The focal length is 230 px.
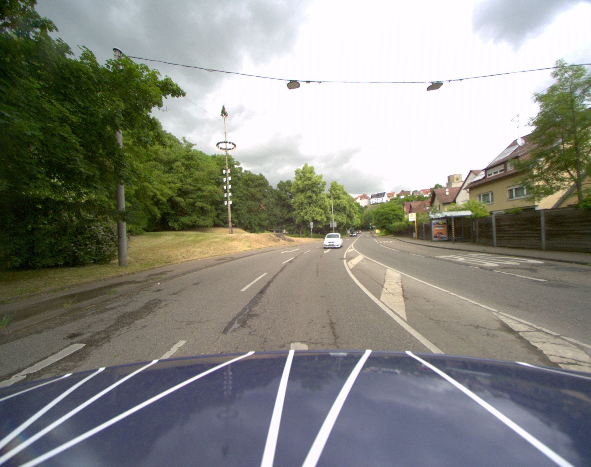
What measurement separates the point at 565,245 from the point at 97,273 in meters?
20.5

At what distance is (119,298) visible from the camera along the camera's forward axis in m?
6.03

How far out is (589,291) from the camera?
5780 millimetres

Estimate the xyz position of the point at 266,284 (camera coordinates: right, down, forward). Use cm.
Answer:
(-99, 171, 760)

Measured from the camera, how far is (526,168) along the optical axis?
11.8 metres

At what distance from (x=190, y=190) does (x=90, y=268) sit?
2839cm

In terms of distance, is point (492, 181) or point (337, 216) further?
point (337, 216)

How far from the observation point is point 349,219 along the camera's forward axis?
67.8 metres

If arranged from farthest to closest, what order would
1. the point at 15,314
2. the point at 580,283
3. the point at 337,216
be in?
1. the point at 337,216
2. the point at 580,283
3. the point at 15,314

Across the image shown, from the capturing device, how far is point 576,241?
33.3 feet

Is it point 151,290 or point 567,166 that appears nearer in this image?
point 151,290

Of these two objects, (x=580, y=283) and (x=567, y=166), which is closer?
(x=580, y=283)

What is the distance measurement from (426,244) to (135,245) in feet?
80.8

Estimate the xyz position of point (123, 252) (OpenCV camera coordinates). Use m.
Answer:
(-7.63, 0.83, 9.95)

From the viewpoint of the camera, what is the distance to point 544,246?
11.5 metres

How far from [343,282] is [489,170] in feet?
103

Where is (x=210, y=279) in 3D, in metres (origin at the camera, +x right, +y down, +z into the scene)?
(-3.35, 1.78, 8.82)

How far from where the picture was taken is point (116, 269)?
10.0 meters

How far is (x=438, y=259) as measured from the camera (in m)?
12.6

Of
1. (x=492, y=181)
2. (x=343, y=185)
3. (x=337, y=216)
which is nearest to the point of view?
(x=492, y=181)

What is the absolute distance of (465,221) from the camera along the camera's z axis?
20.1 metres

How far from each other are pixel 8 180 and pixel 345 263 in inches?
453

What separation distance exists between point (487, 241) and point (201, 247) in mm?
21265
